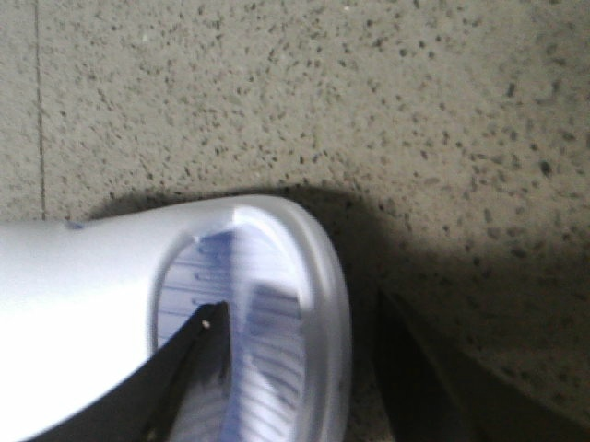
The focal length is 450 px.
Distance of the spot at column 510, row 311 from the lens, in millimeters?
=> Maybe 114mm.
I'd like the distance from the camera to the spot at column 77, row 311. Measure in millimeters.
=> The spot at column 77, row 311 sits about 125mm away.
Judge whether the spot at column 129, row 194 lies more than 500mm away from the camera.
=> No.
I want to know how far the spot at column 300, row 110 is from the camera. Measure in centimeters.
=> Roughly 15.0cm from the viewpoint.
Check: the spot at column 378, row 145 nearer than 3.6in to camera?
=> No.
